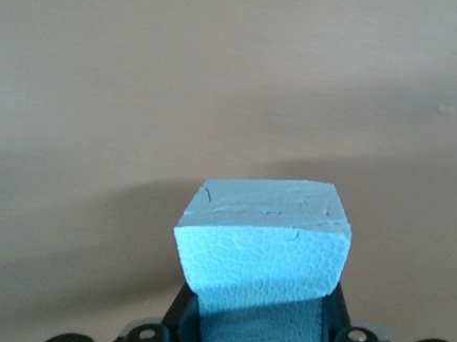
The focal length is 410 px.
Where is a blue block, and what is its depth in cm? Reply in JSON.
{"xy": [265, 243], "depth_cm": 12.9}
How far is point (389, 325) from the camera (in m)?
0.31
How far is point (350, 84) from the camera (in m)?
0.28
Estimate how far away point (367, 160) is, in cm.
28.7
